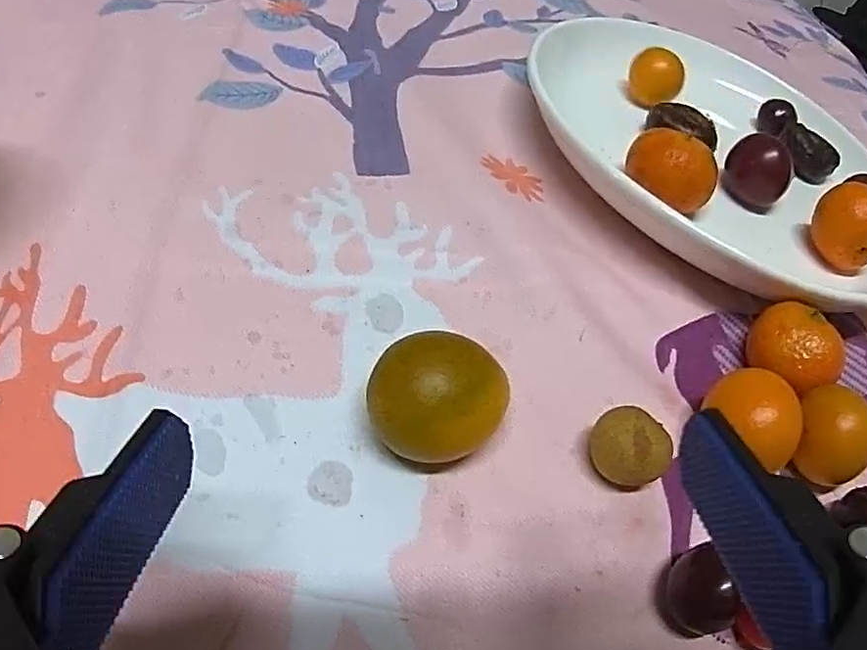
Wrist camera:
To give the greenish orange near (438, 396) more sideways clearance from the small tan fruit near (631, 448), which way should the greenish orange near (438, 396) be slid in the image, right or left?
left
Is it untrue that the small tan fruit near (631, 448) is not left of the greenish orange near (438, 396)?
no
